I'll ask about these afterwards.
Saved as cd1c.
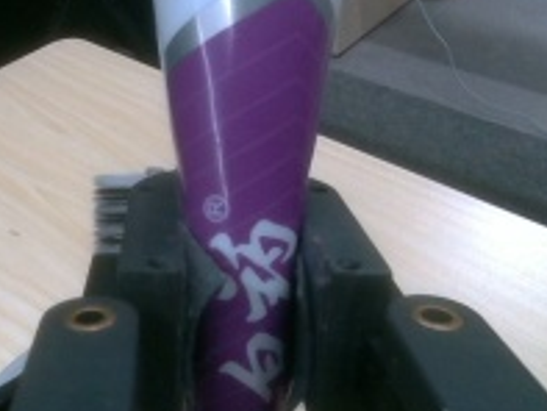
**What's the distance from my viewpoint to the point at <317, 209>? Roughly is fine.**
95 millimetres, roughly.

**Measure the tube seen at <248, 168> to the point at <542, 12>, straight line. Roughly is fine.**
Close to 2176 millimetres.

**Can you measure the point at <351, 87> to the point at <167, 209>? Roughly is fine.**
About 1623 millimetres, straight-line.

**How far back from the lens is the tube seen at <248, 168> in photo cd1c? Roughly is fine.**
It's roughly 83 millimetres from the lens.

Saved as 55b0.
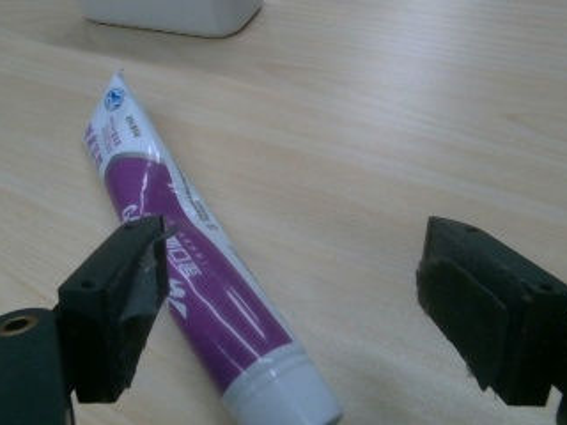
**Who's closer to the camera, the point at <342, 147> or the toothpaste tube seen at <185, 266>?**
The toothpaste tube seen at <185, 266> is closest.

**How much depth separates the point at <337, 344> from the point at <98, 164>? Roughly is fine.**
Estimated 29 millimetres.

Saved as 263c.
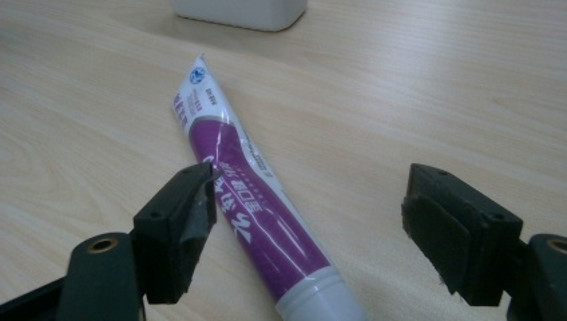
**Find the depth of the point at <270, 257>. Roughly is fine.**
Maybe 118 millimetres.

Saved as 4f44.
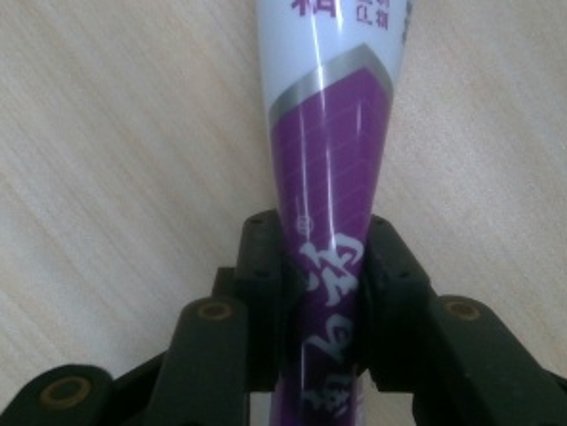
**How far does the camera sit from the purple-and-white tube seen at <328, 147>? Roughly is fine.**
Somewhere near 79 millimetres.

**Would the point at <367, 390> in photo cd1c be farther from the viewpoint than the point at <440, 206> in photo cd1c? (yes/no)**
no

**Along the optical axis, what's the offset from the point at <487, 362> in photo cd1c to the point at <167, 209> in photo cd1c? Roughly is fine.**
By about 21 millimetres.

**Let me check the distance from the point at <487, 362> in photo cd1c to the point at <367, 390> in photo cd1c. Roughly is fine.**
Close to 17 millimetres.

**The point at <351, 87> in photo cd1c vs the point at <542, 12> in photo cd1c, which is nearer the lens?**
Going with the point at <351, 87> in photo cd1c.

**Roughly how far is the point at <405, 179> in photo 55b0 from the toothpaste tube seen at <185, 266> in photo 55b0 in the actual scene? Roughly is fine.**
Somewhere around 117 millimetres.

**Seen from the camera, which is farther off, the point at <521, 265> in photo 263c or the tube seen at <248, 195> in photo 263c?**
The tube seen at <248, 195> in photo 263c is farther.

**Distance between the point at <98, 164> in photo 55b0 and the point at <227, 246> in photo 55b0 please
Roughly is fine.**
Best guess: 81 millimetres.

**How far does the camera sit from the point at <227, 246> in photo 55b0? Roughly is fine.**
146 millimetres or so.

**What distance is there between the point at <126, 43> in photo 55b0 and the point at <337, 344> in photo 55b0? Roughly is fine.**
Approximately 260 millimetres.

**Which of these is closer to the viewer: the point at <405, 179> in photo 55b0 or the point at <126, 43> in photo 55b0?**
The point at <405, 179> in photo 55b0, I think.

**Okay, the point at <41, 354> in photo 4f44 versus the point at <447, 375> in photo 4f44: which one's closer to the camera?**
Looks like the point at <447, 375> in photo 4f44.

